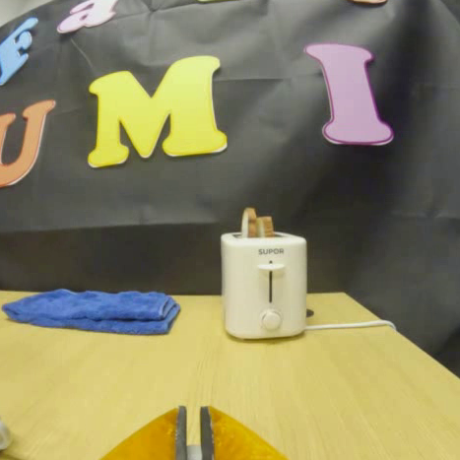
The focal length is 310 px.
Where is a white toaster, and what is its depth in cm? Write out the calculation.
Position in the image: (263, 261)
Endpoints: (222, 285), (306, 285)
Size in the image = 306 − 222 = 84 px
Actual size ≈ 12.5 cm
Distance = focal length × actual size / size in the image = 310 × 12.5 / 84 = 46.1 cm
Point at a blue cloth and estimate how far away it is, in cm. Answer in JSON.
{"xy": [128, 312], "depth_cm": 53.2}
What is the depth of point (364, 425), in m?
0.217
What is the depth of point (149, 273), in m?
0.729
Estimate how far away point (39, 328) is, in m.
0.518
